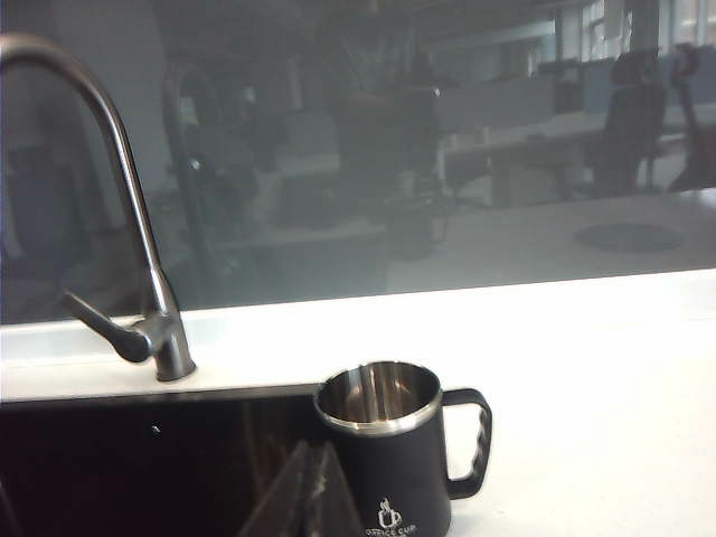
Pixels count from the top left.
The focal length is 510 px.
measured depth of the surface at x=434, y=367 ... 57.7 centimeters
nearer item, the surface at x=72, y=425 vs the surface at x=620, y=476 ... the surface at x=620, y=476
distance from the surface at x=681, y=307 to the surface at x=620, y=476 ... 31.5 centimeters
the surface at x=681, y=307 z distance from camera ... 61.1 centimeters
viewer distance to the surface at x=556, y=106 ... 58.1 centimeters
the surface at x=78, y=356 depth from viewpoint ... 71.7 centimeters
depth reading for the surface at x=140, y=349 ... 55.8 centimeters
